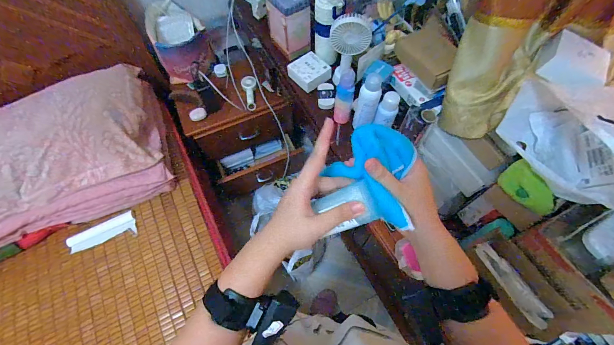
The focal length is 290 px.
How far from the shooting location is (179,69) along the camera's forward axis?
115.0 cm

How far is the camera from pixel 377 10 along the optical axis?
2.668ft

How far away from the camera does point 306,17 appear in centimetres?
81.8

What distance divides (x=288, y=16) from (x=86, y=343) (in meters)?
1.039

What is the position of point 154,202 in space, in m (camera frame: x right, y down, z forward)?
(-0.505, 0.100, 0.947)

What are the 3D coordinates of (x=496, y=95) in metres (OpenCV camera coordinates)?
(0.411, -0.166, 0.620)

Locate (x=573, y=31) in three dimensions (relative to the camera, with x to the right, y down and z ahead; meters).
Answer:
(0.524, -0.276, 0.561)

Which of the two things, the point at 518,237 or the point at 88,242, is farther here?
the point at 88,242

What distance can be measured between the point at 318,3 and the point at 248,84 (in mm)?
499

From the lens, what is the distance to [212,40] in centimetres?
113.9

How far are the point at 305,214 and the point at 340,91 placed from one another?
529 mm

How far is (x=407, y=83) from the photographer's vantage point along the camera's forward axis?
0.730m

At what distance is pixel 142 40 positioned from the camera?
1.060 meters

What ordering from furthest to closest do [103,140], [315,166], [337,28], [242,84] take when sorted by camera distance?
[242,84], [103,140], [337,28], [315,166]

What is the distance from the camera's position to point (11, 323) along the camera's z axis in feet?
2.656

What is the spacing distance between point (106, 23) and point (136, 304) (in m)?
0.949

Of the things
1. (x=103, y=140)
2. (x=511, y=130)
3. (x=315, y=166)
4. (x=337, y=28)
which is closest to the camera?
(x=315, y=166)

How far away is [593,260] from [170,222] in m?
1.042

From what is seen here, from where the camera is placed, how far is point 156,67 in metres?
1.116

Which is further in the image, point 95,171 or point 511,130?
point 95,171

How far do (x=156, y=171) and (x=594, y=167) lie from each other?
1.074 meters

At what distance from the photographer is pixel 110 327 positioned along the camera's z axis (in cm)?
79.2
